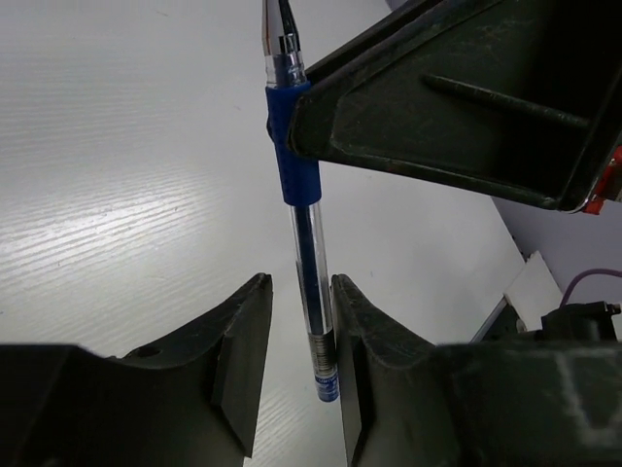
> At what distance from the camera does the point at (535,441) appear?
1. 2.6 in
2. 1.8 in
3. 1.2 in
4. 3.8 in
3
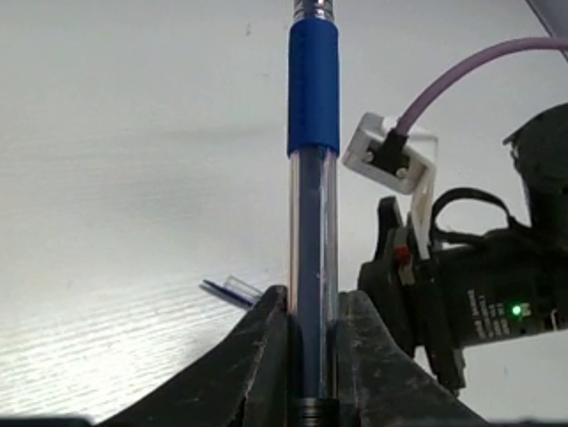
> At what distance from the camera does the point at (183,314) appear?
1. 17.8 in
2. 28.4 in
1
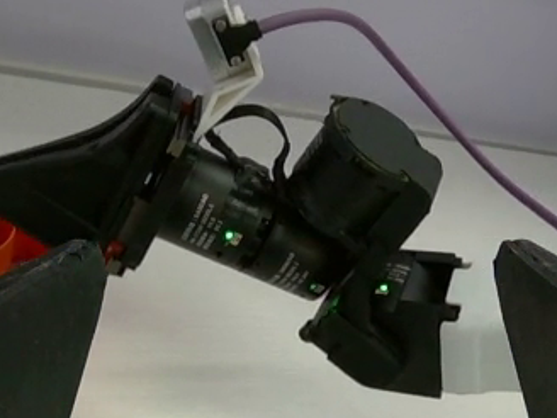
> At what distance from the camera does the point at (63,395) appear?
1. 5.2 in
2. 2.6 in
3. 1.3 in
1
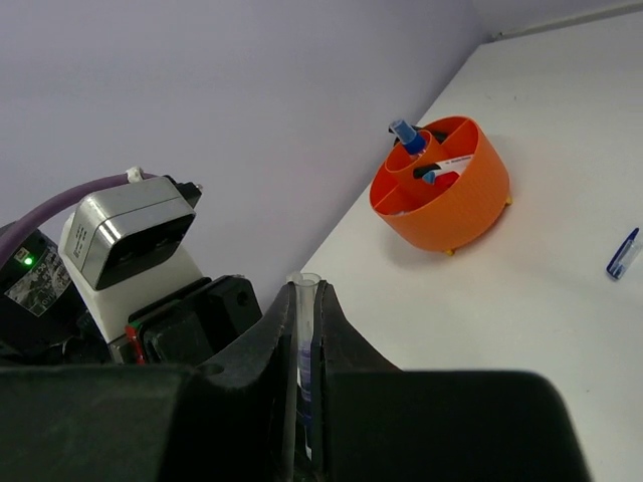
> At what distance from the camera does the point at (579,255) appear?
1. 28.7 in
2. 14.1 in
2
